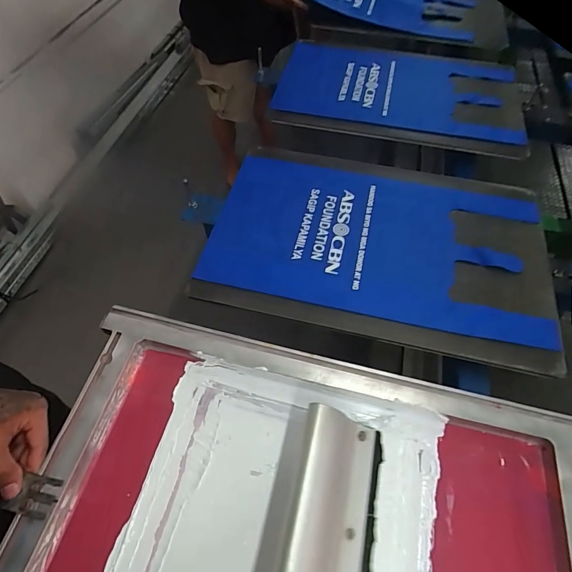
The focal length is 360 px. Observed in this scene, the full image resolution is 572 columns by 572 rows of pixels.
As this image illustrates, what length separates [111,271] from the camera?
1.704m

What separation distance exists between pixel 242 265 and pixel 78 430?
35.6 cm

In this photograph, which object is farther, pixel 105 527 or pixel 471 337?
pixel 105 527

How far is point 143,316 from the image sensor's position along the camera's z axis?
528 mm

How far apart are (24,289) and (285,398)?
149.2cm

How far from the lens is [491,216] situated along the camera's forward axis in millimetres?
701

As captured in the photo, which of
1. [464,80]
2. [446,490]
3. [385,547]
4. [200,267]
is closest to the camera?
[385,547]

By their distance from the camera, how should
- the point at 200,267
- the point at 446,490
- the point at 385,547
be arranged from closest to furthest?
the point at 385,547, the point at 446,490, the point at 200,267

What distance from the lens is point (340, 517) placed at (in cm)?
40.1

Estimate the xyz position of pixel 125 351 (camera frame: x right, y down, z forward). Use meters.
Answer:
(-0.218, 0.089, 0.496)

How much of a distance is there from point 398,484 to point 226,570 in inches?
8.76

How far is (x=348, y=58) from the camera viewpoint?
1.050m

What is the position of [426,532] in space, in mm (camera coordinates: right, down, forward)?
(164, 287, 425)

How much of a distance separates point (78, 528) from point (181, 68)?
2258 millimetres

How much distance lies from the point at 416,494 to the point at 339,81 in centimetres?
96.3

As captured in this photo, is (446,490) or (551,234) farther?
(551,234)

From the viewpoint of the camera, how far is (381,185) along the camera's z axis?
0.768 meters

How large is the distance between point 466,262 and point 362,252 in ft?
0.597

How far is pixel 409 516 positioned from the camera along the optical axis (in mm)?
432

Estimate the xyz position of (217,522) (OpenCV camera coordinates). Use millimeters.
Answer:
(-80, 279, 430)

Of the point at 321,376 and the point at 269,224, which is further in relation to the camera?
the point at 269,224

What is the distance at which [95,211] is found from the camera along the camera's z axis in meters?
1.681

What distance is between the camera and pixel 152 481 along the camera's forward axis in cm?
44.4
